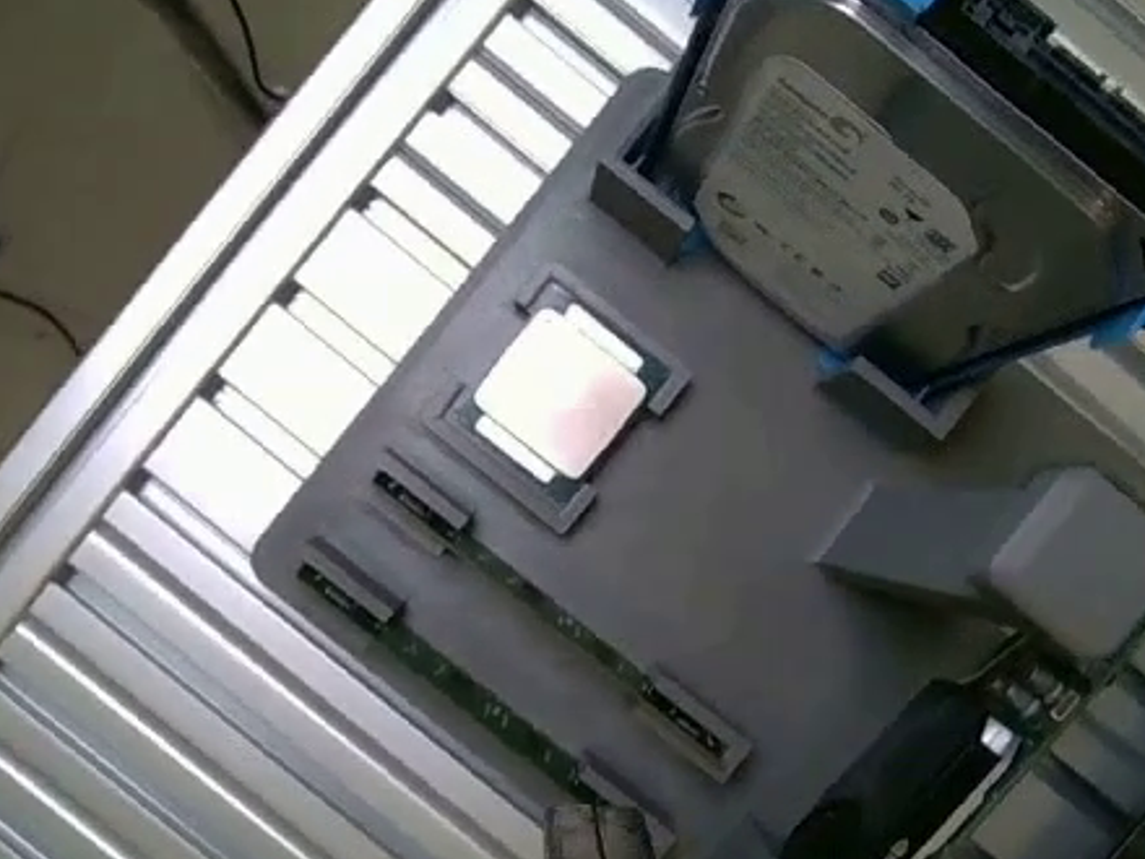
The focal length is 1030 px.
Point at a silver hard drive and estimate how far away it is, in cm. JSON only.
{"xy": [865, 173], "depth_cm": 22.0}
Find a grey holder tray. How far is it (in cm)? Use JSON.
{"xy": [774, 469], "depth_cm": 32.7}
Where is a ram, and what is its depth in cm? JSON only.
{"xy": [469, 688], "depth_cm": 32.8}
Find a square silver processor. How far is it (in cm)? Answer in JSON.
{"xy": [560, 394], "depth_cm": 31.4}
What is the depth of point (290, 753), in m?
0.346
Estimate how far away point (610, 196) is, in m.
0.307
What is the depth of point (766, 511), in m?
0.328
